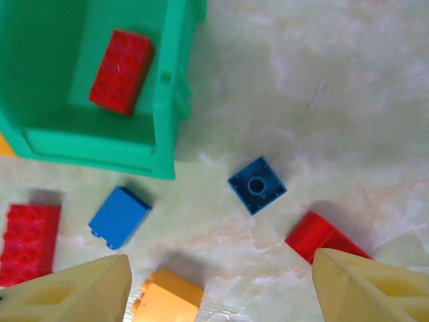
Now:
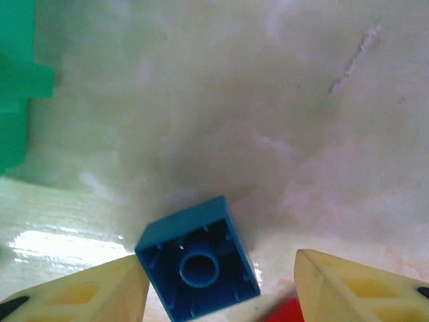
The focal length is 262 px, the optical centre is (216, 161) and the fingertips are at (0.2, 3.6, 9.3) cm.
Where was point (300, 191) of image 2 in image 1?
[303, 153]
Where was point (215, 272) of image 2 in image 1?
[264, 186]
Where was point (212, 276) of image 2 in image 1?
[263, 189]
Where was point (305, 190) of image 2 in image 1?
[305, 152]
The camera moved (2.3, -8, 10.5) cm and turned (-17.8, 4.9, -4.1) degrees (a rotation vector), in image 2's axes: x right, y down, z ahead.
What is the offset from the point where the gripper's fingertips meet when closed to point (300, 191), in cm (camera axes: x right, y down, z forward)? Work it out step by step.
Match in image 1: (303, 153)
Lens distortion: small
With the camera's turn undone = (303, 153) rotated by (17.8, -4.9, 4.1) degrees = (286, 75)
Parallax in y = 75 - 191 = -116 px
Pixels from centre = 75 - 161 = -86 px
Depth = (focal length × move down - pixels from centre × move ahead) / parallax = (262 × (-8) - (-86) × 10.5) / (-116) = (-2096 - (-903)) / (-116) = -1193 / (-116) = 10.3 cm
Right of the camera = (x - centre x) × depth / focal length = (300 - 216) × 10.3 / 262 = 3.3 cm
Down from the camera = (y - centre y) × depth / focal length = (191 - 161) × 10.3 / 262 = 1.2 cm
From the fingertips = (right, down, depth) - fingertips = (3.3, 1.2, 10.3) - (0.2, 3.6, 9.3) = (3.1, -2.4, 1.0) cm
Would the fingertips close on that exact spot? no
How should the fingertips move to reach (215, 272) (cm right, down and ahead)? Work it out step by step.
Match in image 1: (264, 186)
Lens distortion: small
With the camera's turn undone = (264, 186) rotated by (17.8, -4.9, 4.1) degrees = (243, 106)
Parallax in y = 106 - 272 = -166 px
Pixels from centre = 106 - 161 = -55 px
Depth = (focal length × move down - pixels from centre × move ahead) / parallax = (262 × (-8) - (-55) × 10.5) / (-166) = (-2096 - (-577.5)) / (-166) = -1518.5 / (-166) = 9.1 cm
Right of the camera = (x - centre x) × depth / focal length = (215 - 216) × 9.1 / 262 = 0.0 cm
Down from the camera = (y - centre y) × depth / focal length = (272 - 161) × 9.1 / 262 = 3.9 cm
From the fingertips = (right, down, depth) - fingertips = (0.0, 3.9, 9.1) - (0.2, 3.6, 9.3) = (-0.2, 0.3, -0.2) cm
Would the fingertips close on that exact spot? yes
